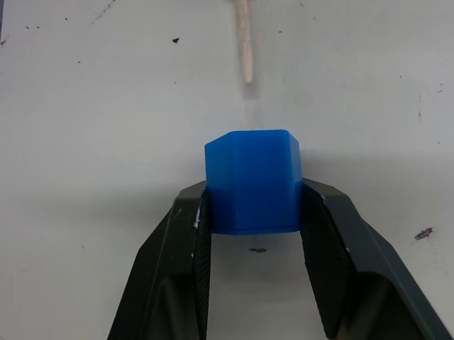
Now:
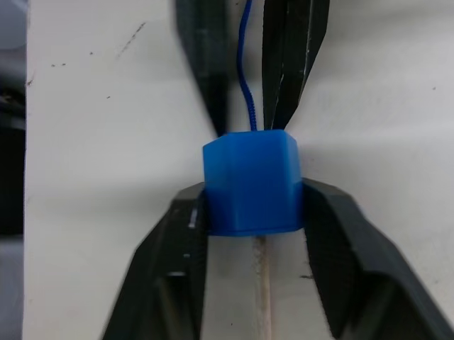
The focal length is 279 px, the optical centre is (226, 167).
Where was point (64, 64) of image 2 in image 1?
[38, 28]
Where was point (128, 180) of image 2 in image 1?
[89, 142]
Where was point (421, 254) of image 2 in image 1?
hidden
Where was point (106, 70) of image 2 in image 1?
[80, 36]
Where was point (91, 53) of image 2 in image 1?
[66, 18]
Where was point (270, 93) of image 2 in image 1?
moved
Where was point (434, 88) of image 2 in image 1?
[398, 76]
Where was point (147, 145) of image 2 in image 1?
[111, 110]
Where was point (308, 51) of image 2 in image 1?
moved
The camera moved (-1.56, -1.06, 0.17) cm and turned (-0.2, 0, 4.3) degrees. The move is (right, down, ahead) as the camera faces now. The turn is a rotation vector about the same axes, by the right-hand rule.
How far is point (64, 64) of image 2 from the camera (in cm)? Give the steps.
Match in image 1: (38, 28)
Lens distortion: small
Corrected for the turn = (38, 28) rotated by (0.2, 0, -4.3) degrees = (28, 41)
Parallax in x = 28 - 64 = -36 px
Pixels from centre = 28 - 226 = -198 px
Depth = (focal length · move right - pixels from centre · move ahead) / parallax = (279 · (-1.56) - (-198) · 0.17) / (-36) = (-435.24 - (-33.66)) / (-36) = -401.58 / (-36) = 11.2 cm
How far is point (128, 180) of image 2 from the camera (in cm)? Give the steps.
Match in image 1: (89, 142)
Lens distortion: small
Corrected for the turn = (89, 142) rotated by (0.2, 0, -4.3) degrees = (87, 151)
Parallax in x = 87 - 128 = -41 px
Pixels from centre = 87 - 226 = -139 px
Depth = (focal length · move right - pixels from centre · move ahead) / parallax = (279 · (-1.56) - (-139) · 0.17) / (-41) = (-435.24 - (-23.63)) / (-41) = -411.61 / (-41) = 10.0 cm
